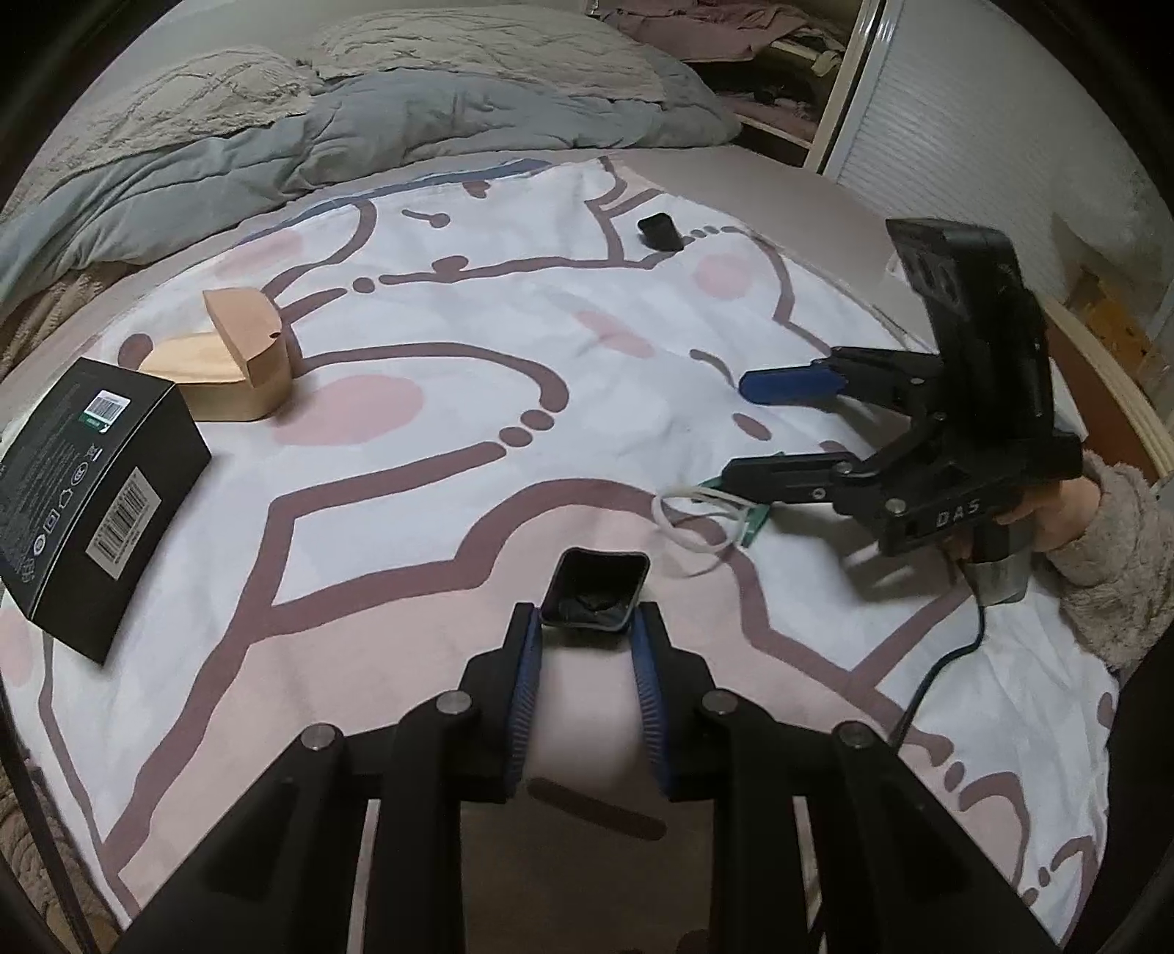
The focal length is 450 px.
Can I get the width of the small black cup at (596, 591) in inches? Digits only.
1.1
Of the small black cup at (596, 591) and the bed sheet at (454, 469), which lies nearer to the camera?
small black cup
